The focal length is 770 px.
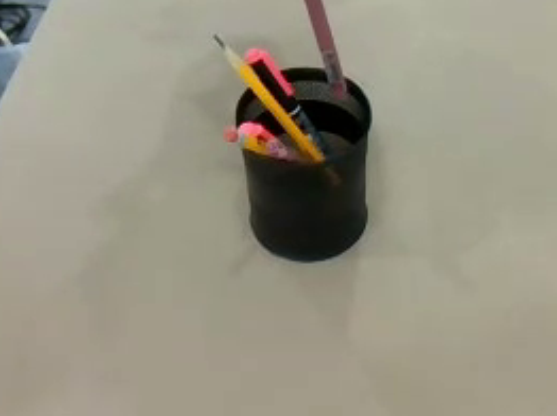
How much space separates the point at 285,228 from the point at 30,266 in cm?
18.7

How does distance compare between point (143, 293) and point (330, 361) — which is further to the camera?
point (143, 293)

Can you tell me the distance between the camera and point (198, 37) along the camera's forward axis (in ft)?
2.202

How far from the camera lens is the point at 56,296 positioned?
51.4 centimetres

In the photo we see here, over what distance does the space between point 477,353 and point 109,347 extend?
9.27 inches

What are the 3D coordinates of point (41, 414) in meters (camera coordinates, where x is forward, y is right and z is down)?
(0.460, -0.150, 0.130)

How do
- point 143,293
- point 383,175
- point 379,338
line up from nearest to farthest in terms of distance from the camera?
point 379,338 < point 143,293 < point 383,175

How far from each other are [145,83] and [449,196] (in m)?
0.270

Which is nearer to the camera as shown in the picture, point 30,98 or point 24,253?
point 24,253

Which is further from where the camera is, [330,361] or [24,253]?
[24,253]

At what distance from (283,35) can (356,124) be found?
217 millimetres

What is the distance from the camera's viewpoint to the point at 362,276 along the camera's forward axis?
50.7 cm

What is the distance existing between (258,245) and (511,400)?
0.653 feet

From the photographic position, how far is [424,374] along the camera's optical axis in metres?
0.461

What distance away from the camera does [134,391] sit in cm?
46.6

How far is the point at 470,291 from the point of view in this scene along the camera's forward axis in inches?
19.43

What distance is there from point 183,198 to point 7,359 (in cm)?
17.1

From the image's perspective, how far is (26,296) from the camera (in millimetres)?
516

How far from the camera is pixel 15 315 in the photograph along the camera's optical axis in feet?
1.663

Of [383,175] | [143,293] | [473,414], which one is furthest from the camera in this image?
[383,175]

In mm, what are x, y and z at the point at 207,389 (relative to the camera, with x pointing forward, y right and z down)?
(464, -44, 112)

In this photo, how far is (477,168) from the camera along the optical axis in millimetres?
558

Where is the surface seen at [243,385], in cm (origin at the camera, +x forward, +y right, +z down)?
(46.5, -2.2, 10.9)
